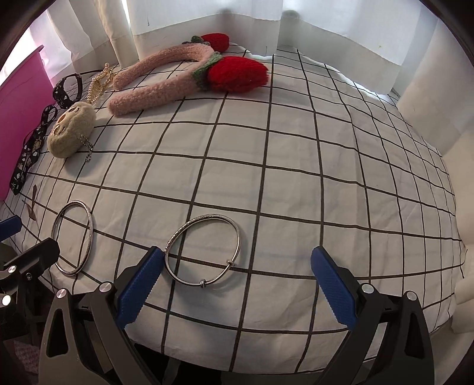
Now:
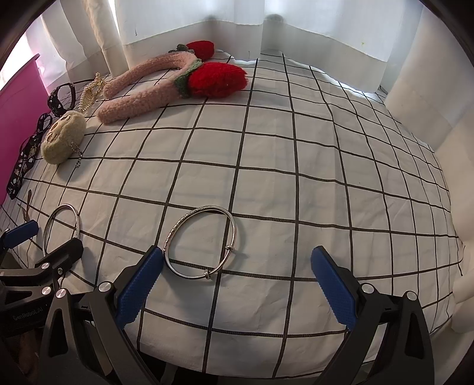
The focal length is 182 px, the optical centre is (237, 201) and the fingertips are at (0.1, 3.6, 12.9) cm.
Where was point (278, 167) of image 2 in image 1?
[303, 167]
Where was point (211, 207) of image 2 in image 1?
[240, 207]
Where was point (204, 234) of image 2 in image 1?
[233, 234]
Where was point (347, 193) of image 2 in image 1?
[366, 195]
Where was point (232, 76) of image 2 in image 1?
[254, 72]
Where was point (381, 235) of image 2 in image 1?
[395, 237]
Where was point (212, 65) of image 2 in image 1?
[233, 59]
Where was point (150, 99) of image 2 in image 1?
[167, 91]
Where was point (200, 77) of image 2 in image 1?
[222, 71]
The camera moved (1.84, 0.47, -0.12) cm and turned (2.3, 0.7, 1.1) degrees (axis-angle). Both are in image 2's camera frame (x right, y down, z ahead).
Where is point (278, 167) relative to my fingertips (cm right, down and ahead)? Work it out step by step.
Same point in image 1: (303, 167)
Lens distortion: too large to triangulate
Depth by eye ≈ 14.1 cm
Right of the camera = (x − centre x) × depth / focal length = (278 − 237) × 14.1 / 182 = 3.2 cm
Down from the camera = (y − centre y) × depth / focal length = (167 − 201) × 14.1 / 182 = -2.6 cm
From the fingertips = (right, down, depth) − fingertips = (3.2, -2.6, 14.1) − (0.1, 3.6, 12.9) = (3.1, -6.2, 1.2) cm
Between the fingers? no
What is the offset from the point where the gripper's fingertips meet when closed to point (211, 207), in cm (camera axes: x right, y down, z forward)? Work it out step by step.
Same point in image 1: (240, 207)
Lens distortion: small
With the camera's turn undone = (240, 207) rotated by (-2.3, -0.7, -1.1) degrees = (238, 214)
Parallax in x = 238 − 211 = 27 px
Pixels from centre = 238 − 237 = 1 px
Depth = (focal length × move right − pixels from centre × move ahead) / parallax = (182 × 1.84 − 1 × (-0.12)) / 27 = (334.88 − (-0.12)) / 27 = 335 / 27 = 12.4 cm
Right of the camera = (x − centre x) × depth / focal length = (211 − 237) × 12.4 / 182 = -1.8 cm
Down from the camera = (y − centre y) × depth / focal length = (207 − 201) × 12.4 / 182 = 0.4 cm
From the fingertips = (right, down, depth) − fingertips = (-1.8, 0.4, 12.4) − (0.1, 3.6, 12.9) = (-1.9, -3.2, -0.5) cm
Between the fingers? no
